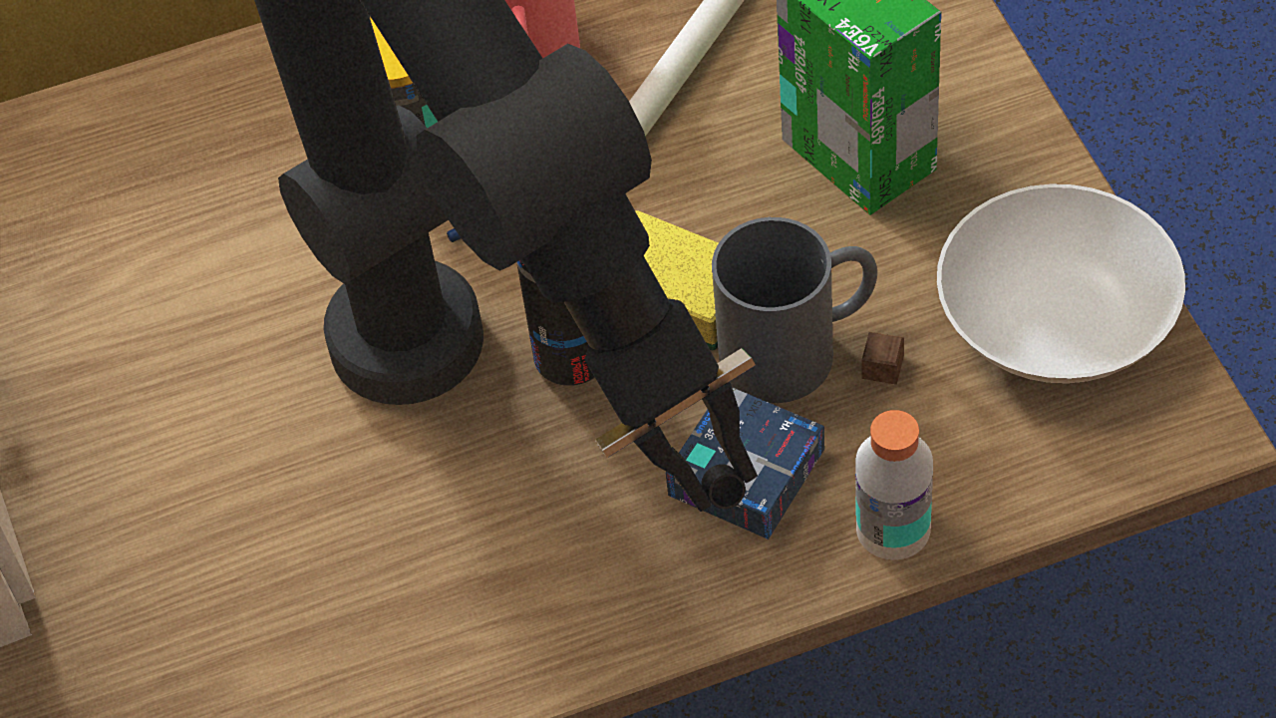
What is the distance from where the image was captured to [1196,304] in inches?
111.48

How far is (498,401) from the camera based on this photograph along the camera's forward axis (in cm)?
179.9

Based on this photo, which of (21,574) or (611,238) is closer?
(611,238)

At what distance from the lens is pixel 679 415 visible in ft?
5.844

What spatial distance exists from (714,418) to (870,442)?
241 millimetres

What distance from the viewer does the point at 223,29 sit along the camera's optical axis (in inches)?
86.68

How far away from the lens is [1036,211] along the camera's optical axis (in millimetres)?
1823

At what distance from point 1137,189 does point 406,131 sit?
144.4 cm

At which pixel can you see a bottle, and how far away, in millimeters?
(893, 488), 1635 millimeters

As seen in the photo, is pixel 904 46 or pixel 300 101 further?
pixel 904 46

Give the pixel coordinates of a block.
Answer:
(882, 358)

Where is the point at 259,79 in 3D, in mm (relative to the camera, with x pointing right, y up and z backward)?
(-290, 214, -1995)

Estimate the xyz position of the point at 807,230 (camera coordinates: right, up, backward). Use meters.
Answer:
(0.113, 0.085, -1.735)

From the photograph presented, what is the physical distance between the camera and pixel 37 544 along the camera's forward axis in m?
1.756

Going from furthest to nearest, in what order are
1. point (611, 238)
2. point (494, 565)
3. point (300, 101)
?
point (494, 565) → point (300, 101) → point (611, 238)

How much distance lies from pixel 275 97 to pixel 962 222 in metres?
0.543

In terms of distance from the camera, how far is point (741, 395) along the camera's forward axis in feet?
5.746

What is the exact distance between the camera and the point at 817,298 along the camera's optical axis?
5.606 feet

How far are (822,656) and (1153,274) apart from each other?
0.907m
